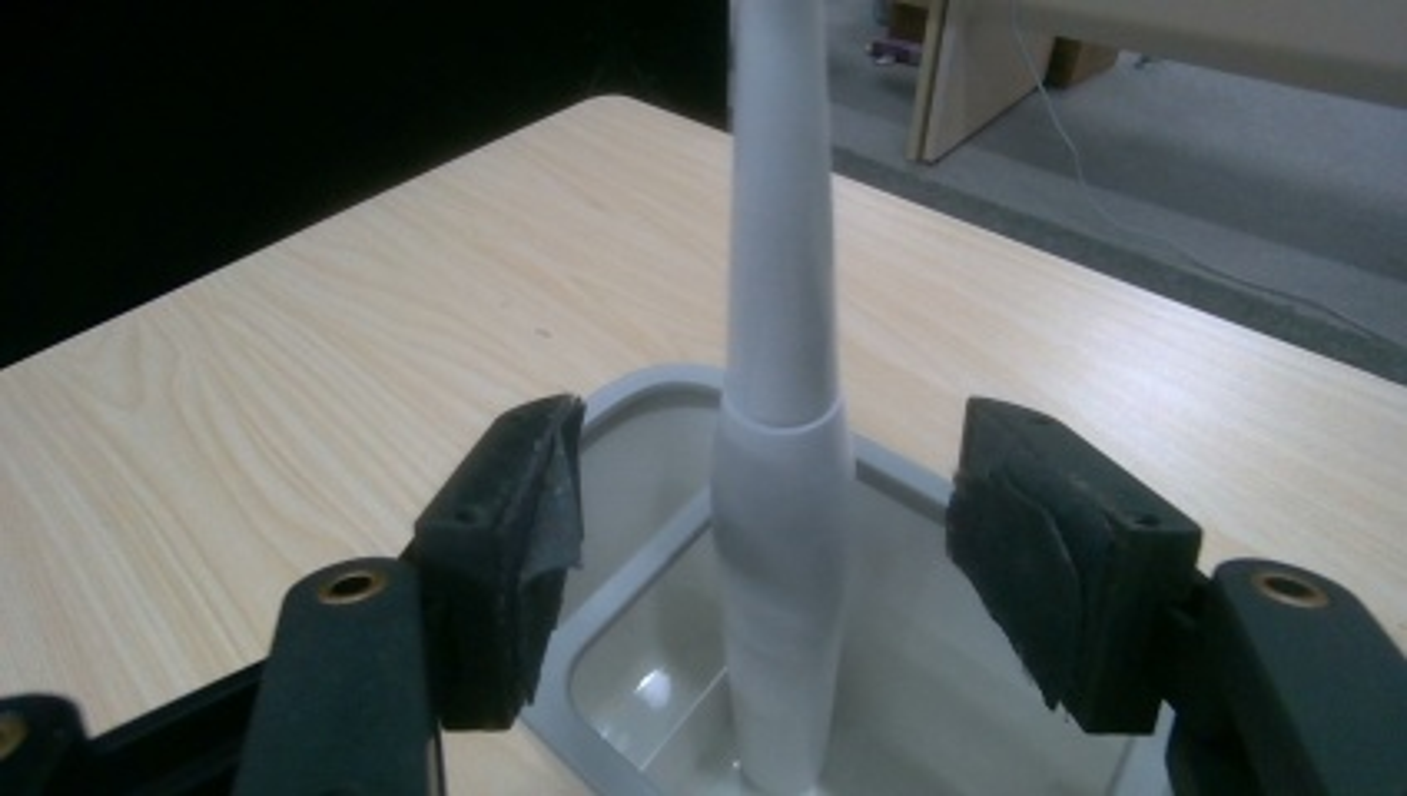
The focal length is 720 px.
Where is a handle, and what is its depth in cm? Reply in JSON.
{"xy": [781, 412], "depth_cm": 9.5}
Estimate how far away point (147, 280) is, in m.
0.583
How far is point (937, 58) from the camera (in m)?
1.458
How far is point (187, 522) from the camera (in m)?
0.279
